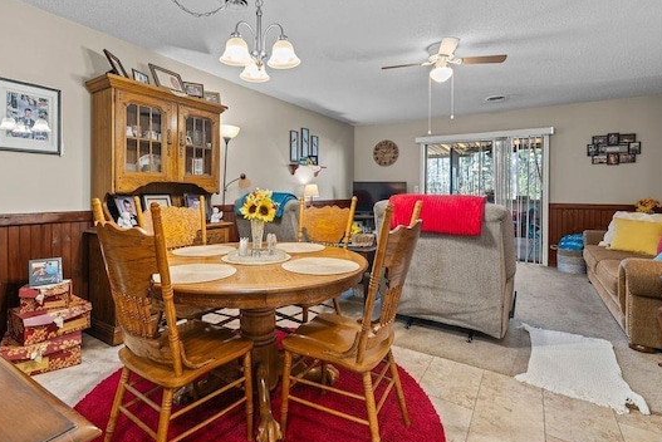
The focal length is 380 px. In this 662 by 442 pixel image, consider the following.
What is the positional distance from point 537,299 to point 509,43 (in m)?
2.47

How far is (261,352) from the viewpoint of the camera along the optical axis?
1828mm

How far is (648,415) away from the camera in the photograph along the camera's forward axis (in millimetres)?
1895

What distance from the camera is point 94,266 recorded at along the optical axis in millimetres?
2773

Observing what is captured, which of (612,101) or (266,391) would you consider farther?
(612,101)

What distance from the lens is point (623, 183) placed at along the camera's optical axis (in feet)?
18.1

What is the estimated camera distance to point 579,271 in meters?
5.18

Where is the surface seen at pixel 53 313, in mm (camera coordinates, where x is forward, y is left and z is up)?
(2250, 1735, -577)

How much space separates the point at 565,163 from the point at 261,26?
4938mm

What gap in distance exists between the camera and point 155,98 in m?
3.02

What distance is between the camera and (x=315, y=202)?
6082 mm

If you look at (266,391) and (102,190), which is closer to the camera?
(266,391)

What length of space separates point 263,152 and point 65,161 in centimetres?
244

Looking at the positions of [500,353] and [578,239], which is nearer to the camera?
[500,353]

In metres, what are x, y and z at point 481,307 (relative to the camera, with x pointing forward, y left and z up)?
(2.70, -1.04, -0.60)

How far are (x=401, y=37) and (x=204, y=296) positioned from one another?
9.34ft

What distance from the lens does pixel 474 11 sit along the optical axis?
9.42 ft

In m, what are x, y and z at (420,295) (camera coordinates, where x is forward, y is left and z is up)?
(2.93, -0.67, -0.57)

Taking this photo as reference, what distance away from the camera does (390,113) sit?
6.22m

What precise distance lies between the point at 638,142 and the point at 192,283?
630 centimetres

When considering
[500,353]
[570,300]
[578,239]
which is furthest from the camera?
[578,239]

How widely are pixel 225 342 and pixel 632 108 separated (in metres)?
6.29

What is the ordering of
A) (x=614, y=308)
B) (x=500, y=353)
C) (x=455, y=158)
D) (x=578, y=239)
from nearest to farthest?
(x=500, y=353) < (x=614, y=308) < (x=578, y=239) < (x=455, y=158)
